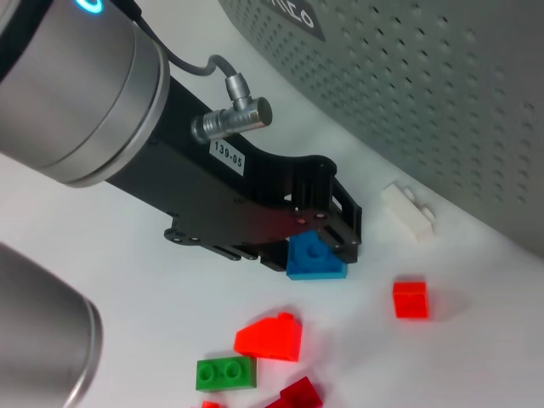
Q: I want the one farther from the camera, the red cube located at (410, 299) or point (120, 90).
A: red cube located at (410, 299)
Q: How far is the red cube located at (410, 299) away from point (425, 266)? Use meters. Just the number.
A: 0.025
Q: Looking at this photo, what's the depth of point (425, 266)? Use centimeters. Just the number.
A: 27.1
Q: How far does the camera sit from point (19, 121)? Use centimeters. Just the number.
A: 14.1
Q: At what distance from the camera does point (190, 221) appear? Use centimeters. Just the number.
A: 22.0
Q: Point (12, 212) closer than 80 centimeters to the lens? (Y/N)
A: Y
